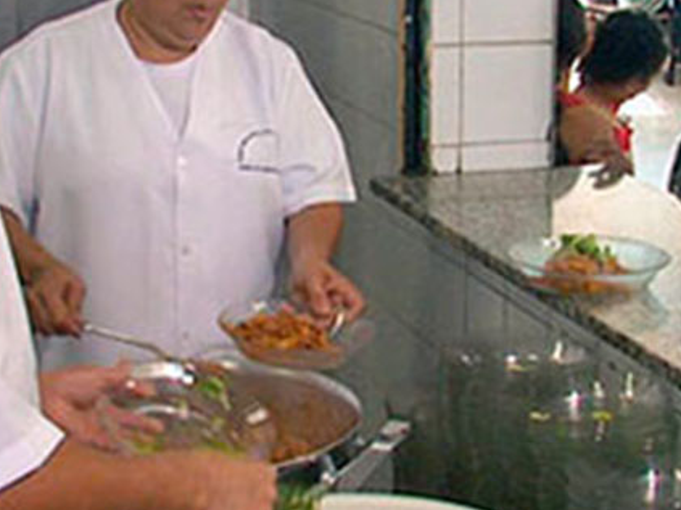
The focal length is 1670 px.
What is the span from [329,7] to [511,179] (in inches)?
25.8

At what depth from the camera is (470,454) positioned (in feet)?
6.65

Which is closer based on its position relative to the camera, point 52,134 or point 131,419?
point 131,419

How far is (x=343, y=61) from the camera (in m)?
2.97

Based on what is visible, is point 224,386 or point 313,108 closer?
point 224,386

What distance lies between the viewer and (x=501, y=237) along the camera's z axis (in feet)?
7.27

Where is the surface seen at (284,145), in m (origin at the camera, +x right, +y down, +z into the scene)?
(-0.08, -0.16, 2.39)

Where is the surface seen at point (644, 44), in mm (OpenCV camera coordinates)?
(407, -282, 2240)

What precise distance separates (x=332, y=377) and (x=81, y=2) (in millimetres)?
1185

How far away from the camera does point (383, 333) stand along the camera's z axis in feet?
9.61

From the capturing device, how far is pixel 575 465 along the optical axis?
179cm

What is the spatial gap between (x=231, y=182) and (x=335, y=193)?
0.16 meters

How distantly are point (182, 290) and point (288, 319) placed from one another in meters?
0.28

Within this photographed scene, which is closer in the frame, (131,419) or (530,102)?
(131,419)

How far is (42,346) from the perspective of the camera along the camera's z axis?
2.37m

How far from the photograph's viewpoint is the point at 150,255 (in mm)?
2331

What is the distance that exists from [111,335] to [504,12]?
2.87 ft

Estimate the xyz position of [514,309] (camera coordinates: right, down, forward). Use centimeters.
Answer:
(24, 8, 231)

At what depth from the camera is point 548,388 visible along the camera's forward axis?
6.43ft

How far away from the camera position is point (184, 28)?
2276 millimetres

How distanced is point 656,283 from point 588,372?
0.43 ft
